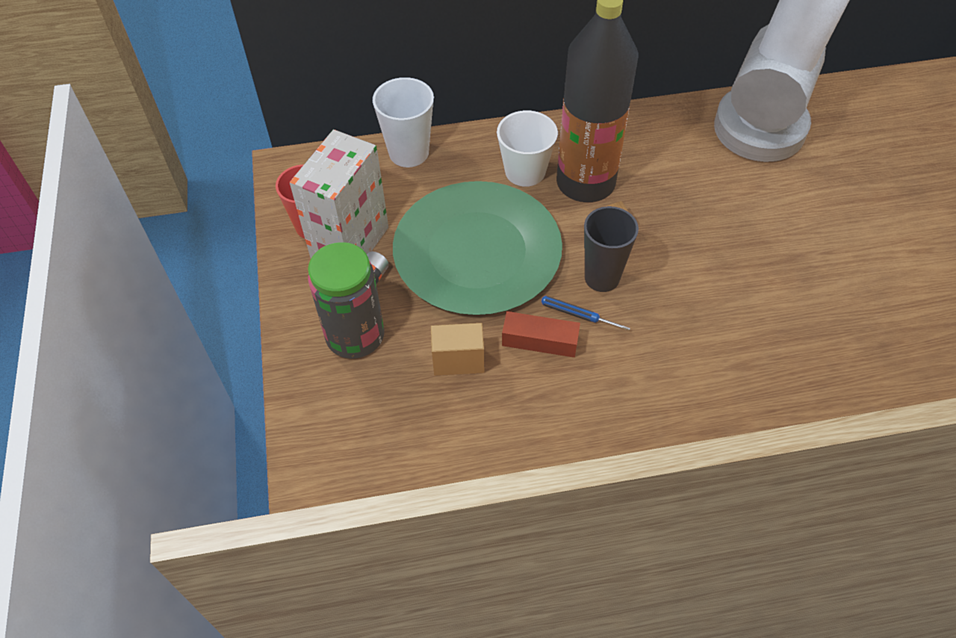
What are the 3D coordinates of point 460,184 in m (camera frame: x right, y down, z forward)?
(-0.025, -0.194, 1.278)

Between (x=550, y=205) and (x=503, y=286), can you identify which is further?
(x=550, y=205)

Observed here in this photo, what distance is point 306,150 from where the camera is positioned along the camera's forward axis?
1340 mm

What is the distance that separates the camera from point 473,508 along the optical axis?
62.4cm

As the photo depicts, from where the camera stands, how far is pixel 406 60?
5.233 ft

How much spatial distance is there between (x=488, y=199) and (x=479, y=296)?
0.561 feet

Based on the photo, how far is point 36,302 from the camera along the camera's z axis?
99.9 centimetres

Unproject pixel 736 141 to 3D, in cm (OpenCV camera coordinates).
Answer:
(38.2, -26.3, 130.6)

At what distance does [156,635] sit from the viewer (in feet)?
3.967

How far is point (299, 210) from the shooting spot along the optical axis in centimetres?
112.7

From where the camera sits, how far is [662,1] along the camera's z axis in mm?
1587

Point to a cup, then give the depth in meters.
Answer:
(604, 258), 1.114 meters

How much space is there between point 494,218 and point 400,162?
0.174 m

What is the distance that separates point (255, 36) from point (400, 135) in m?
0.423

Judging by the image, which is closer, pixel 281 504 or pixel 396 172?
pixel 281 504

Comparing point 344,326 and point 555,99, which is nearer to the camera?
point 344,326

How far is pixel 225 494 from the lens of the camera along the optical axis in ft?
5.771

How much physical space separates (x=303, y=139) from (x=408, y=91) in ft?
1.593
